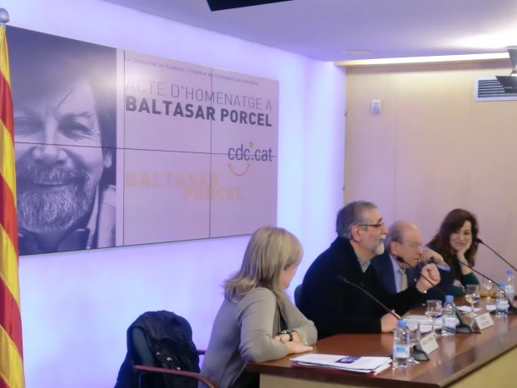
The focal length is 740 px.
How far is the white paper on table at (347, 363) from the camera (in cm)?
267.2
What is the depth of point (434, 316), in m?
3.445
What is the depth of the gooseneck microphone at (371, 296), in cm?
312.9
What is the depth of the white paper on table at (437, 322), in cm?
335.0
